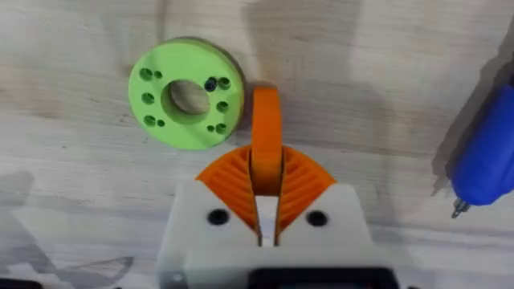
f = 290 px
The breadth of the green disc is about 88 millimeters.
